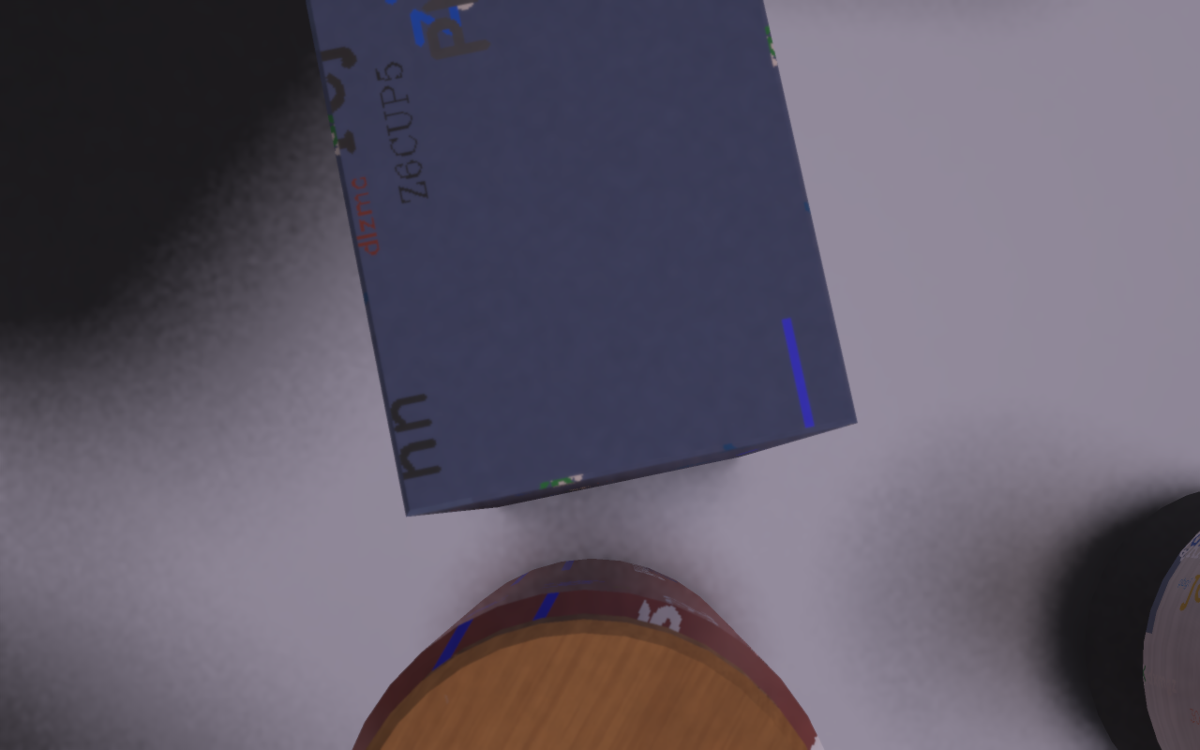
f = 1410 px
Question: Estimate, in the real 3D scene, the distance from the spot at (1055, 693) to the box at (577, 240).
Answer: 23.0 cm

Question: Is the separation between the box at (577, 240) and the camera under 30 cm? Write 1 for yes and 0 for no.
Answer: 1

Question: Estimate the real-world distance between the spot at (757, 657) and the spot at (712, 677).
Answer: 2.2 cm

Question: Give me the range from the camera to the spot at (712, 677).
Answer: 22.3 cm

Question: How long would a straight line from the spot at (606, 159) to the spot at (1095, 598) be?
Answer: 22.7 cm

